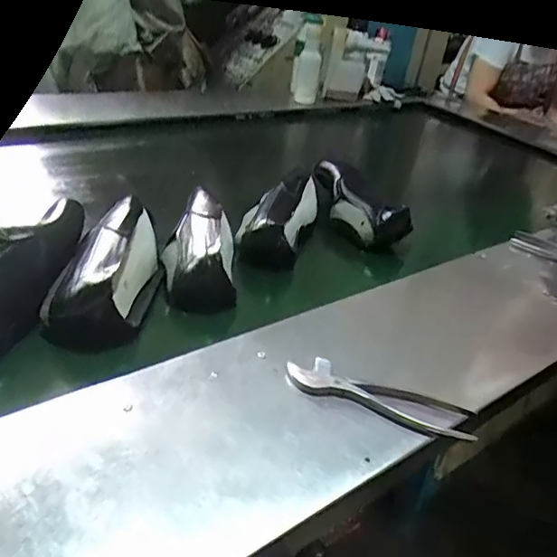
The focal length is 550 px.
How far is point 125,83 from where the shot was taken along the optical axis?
1619 mm

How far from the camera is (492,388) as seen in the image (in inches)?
40.95

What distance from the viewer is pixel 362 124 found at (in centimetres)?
171.8

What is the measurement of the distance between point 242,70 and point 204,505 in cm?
156.2

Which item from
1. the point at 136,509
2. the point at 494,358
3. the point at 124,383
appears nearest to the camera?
the point at 136,509

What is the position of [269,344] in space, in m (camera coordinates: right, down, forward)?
(-0.011, 0.076, 0.630)

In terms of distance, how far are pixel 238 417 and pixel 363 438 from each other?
122mm

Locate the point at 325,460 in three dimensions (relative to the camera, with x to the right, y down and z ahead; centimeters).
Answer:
(4.4, 16.8, 50.4)

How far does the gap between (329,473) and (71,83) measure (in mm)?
1513

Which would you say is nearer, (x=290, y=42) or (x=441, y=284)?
(x=441, y=284)

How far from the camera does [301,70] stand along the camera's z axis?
1.56m

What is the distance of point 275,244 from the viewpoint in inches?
31.41

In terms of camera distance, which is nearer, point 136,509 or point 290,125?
point 136,509

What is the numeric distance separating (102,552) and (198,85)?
63.83 inches

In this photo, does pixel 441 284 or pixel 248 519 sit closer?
pixel 248 519

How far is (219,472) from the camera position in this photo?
47.2cm

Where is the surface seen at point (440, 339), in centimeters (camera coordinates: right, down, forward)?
(28.4, 10.7, 95.7)

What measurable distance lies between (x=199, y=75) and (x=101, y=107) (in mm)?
373

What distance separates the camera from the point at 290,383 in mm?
573

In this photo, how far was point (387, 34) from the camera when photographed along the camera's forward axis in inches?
61.98

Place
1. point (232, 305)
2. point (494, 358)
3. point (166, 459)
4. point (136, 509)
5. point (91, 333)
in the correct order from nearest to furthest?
point (136, 509)
point (166, 459)
point (91, 333)
point (232, 305)
point (494, 358)

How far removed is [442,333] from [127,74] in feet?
3.96

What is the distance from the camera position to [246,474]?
475 mm
